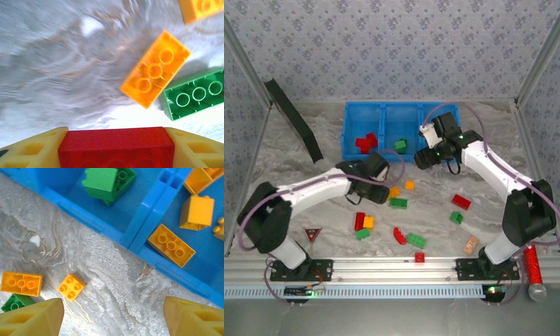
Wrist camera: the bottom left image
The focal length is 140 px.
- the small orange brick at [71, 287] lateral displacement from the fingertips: 64 millimeters to the left
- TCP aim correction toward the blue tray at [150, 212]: 33 millimeters to the right, 53 millimeters up
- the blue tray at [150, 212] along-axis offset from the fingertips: 54 millimeters
